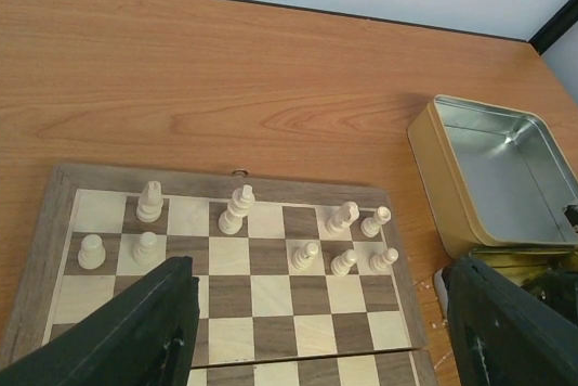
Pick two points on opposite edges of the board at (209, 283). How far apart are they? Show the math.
Physical size: about 14.0 cm
Edges: (209, 176), (210, 367)
Size in the image = sqrt((210 - 209)^2 + (367 - 176)^2) = 191 px
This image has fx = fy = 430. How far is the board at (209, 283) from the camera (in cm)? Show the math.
Depth = focal length * physical size / size in the image = 430 * 14.0 / 191 = 31.5 cm
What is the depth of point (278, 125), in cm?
44.7
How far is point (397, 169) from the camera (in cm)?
47.6
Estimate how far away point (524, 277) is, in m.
0.447
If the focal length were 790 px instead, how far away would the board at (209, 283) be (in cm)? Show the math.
Depth = focal length * physical size / size in the image = 790 * 14.0 / 191 = 57.9 cm
